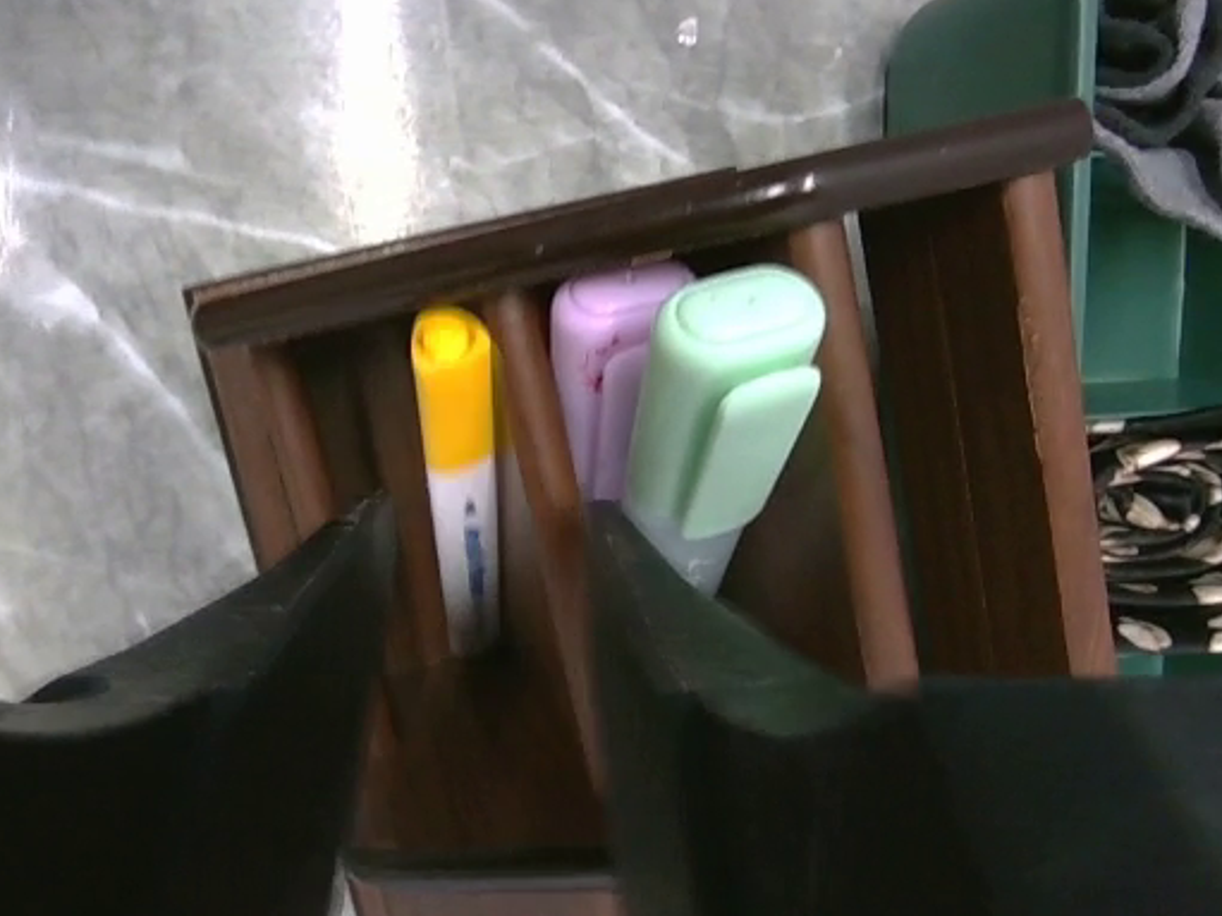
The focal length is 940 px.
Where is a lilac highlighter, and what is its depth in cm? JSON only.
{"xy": [601, 312], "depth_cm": 14.0}
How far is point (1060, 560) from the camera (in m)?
0.14
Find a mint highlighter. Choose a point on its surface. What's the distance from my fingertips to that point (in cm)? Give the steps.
Where the fingertips would meet: pixel (481, 518), depth: about 14.9 cm
Mint highlighter: pixel (728, 388), depth: about 12.0 cm
Ahead = object depth - fingertip depth = 12.0 - 14.9 = -2.9 cm
Right of the fingertips: about 3.3 cm
Down from the fingertips: about -2.0 cm
Total distance = sqrt(ahead^2 + right^2 + down^2) = sqrt((-2.9)^2 + 3.3^2 + (-2.0)^2) = 4.8 cm
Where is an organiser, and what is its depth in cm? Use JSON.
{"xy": [479, 850], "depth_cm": 16.3}
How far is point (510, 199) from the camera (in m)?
0.25
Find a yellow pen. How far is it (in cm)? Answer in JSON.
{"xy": [453, 345], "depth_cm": 14.6}
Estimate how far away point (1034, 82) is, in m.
0.20
